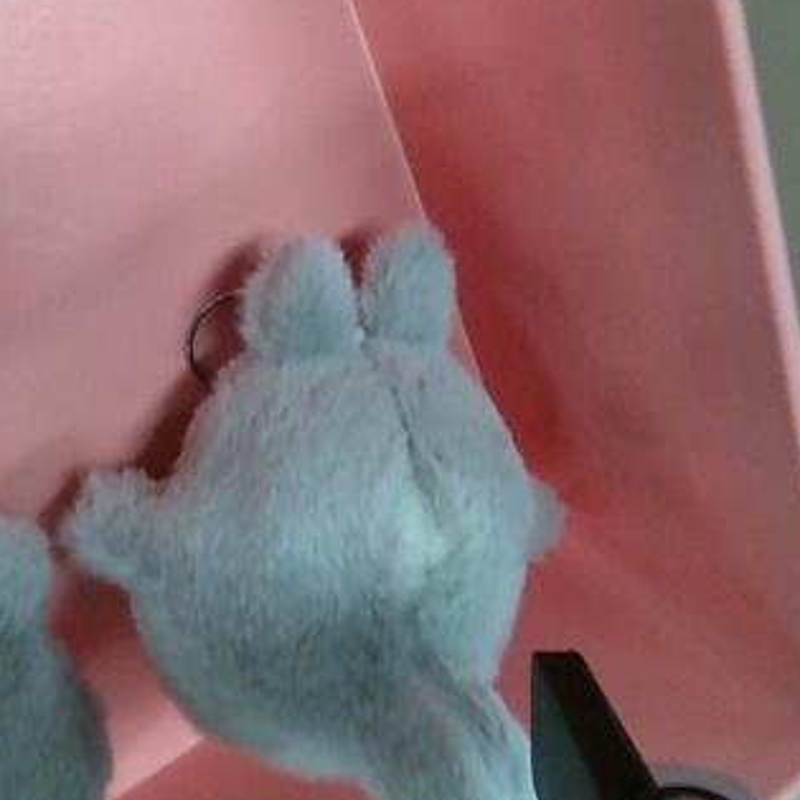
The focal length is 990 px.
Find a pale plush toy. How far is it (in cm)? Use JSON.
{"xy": [331, 552], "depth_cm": 18.1}
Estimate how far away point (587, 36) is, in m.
0.165
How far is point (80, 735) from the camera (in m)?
0.192
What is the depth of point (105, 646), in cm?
23.8
